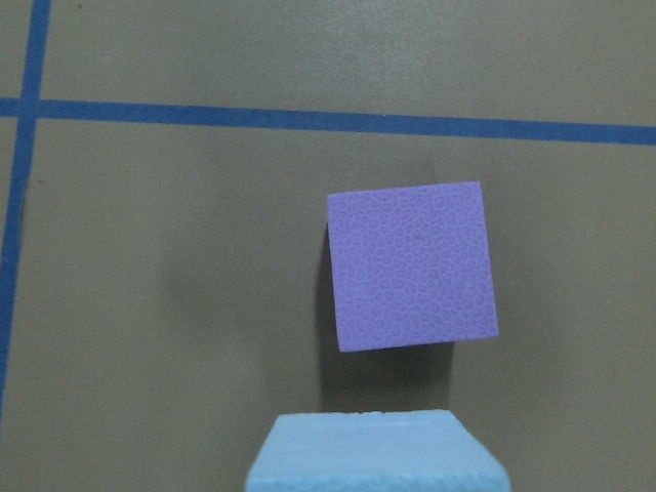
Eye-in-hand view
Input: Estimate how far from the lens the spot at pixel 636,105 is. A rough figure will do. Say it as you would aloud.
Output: two hundred fifty-two millimetres
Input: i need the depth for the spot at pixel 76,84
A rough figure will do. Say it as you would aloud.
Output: two hundred fifty millimetres
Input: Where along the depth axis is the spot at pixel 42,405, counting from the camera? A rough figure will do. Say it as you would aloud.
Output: two hundred thirty-six millimetres
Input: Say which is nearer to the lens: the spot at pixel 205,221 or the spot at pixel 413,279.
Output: the spot at pixel 413,279
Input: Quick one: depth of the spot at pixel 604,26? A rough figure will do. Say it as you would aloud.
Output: two hundred fifty-five millimetres
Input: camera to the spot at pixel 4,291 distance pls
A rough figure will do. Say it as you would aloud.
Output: two hundred forty millimetres
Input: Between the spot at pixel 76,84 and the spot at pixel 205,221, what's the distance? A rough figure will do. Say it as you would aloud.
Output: one hundred one millimetres
